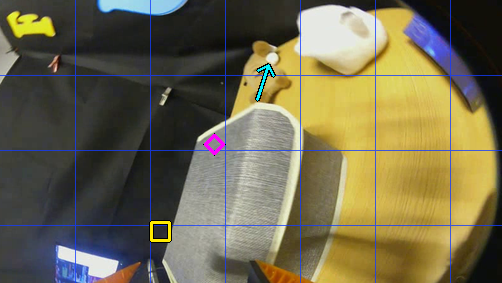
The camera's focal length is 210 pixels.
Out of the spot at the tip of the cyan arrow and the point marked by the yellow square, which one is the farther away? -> the point marked by the yellow square
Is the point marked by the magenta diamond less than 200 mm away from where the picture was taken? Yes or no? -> no
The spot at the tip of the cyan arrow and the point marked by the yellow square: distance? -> ~986 mm
